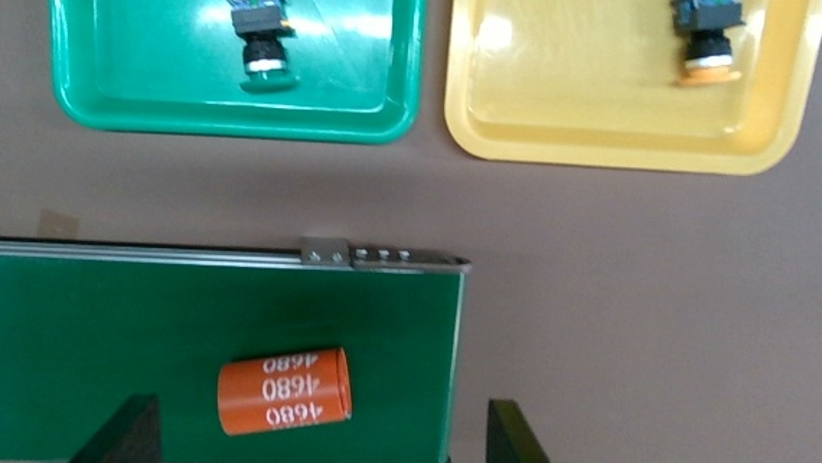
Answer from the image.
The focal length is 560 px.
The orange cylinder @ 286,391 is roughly 5 cm across.
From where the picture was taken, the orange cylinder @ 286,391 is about 36 cm away.
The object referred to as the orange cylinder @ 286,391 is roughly 9 cm long.
